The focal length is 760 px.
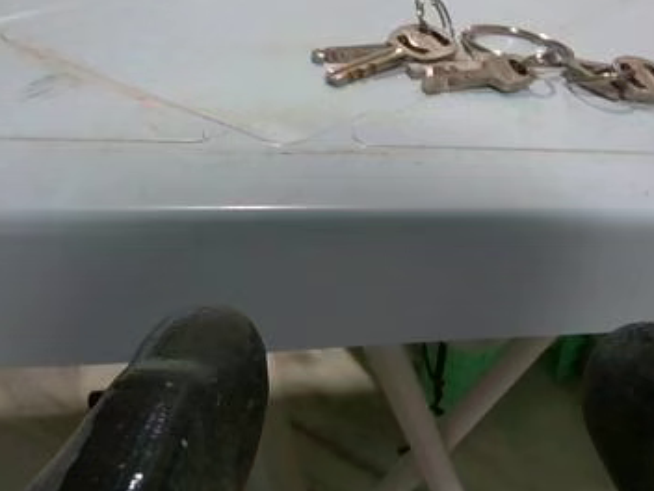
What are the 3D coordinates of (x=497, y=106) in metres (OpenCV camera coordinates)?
(0.052, -0.042, 0.231)

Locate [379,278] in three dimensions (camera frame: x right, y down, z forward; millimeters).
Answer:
(13, 8, 182)

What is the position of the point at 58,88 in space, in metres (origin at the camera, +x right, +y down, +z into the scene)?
(-0.069, -0.040, 0.202)

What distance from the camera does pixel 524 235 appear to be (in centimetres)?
18.6

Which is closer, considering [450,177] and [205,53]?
[450,177]

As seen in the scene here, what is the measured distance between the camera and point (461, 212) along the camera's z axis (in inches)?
7.08

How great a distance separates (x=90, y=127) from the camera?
0.614ft

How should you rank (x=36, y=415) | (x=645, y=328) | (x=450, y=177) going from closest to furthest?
(x=645, y=328), (x=450, y=177), (x=36, y=415)

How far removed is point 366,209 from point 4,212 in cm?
7.6

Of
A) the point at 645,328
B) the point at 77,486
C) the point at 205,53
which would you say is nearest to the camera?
the point at 77,486

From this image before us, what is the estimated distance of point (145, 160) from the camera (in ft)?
0.581

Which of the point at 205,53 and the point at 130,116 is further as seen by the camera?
the point at 205,53

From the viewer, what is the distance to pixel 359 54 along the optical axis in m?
0.246

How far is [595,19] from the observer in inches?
12.67

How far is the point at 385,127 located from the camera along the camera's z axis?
20.9 centimetres

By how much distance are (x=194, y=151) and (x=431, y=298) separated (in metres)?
0.068

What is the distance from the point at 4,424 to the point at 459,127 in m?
0.940

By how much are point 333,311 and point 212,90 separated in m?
0.074

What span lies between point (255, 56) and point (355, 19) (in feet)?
0.187

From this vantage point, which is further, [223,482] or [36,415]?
[36,415]

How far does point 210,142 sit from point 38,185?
0.043m

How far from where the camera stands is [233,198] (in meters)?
0.169

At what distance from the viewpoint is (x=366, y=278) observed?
18.1 centimetres
